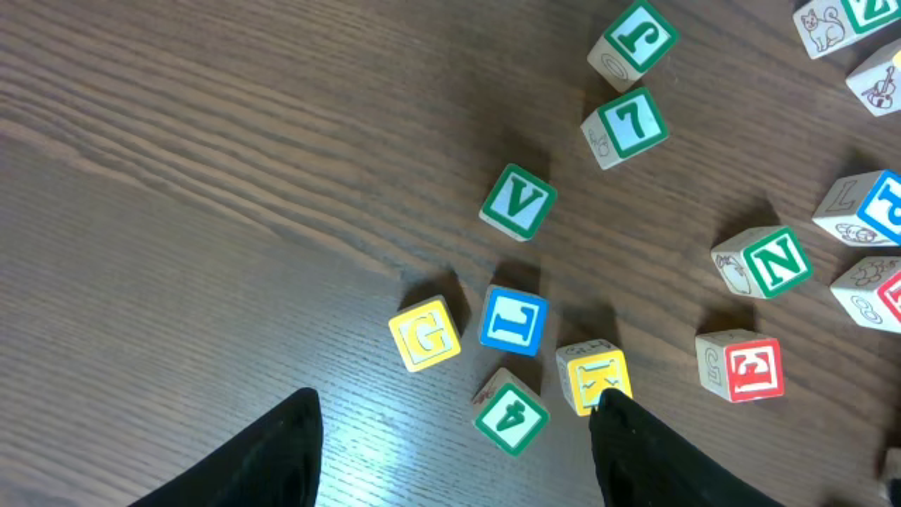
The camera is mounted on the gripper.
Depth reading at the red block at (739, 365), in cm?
23.7 centimeters
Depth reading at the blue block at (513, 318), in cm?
23.7 centimeters
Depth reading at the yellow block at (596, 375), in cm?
23.7 centimeters
